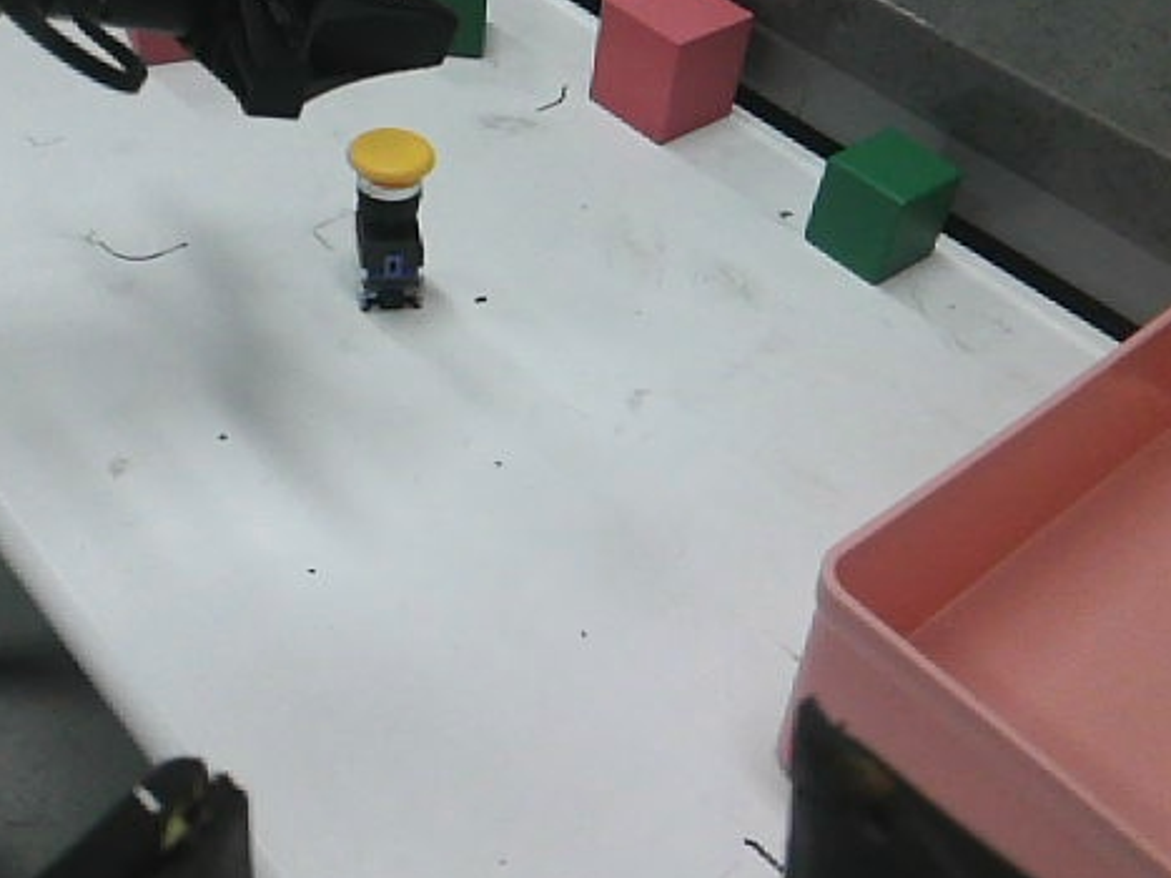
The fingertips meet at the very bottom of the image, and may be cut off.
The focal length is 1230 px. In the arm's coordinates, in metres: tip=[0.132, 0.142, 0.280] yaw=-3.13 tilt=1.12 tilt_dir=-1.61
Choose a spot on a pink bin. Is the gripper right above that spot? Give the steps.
Pink bin: pixel (1054, 640)
Where the gripper would land: below the picture
Gap right in the picture ≈ 0.237 m
Gap up in the picture ≈ 0.233 m
Picture right, in the arm's axes = (cos(yaw), sin(yaw)) = (cos(-3.13), sin(-3.13)) = (-1.000, -0.012)
Picture up, in the arm's axes = (-sin(yaw), cos(yaw)) = (0.012, -1.000)
Move = gap right × picture right + gap up × picture up = 0.237 × (-1.000, -0.012) + 0.233 × (0.012, -1.000) = (-0.234, -0.236) m
Goal = tip + move = (0.132, 0.142) + (-0.234, -0.236) = (-0.102, -0.094) m
Distance to move = √((-0.234)² + (-0.236)²) = 0.332 m
Lined up (within 0.02 m)? 0.332 ≥ 0.02, so no
